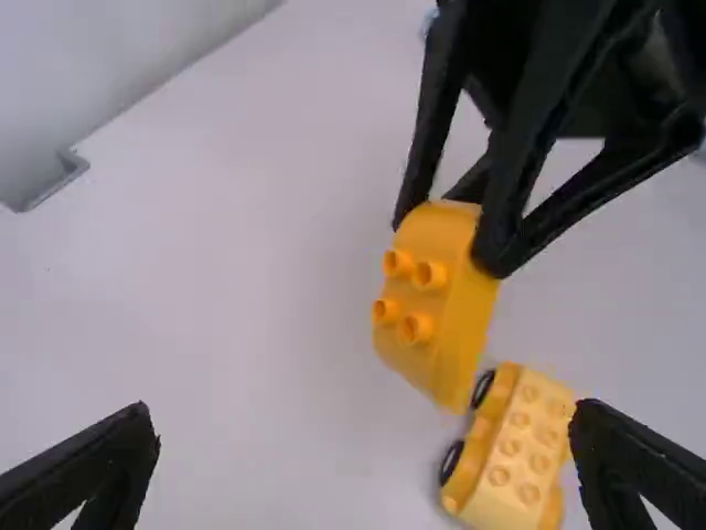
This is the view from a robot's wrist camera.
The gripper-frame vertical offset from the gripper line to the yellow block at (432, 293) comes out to 14 millimetres up.
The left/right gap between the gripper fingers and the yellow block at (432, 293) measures 19 millimetres right.
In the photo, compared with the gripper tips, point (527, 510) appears lower.
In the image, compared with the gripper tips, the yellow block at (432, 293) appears higher.
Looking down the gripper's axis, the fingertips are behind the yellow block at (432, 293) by 35 millimetres.
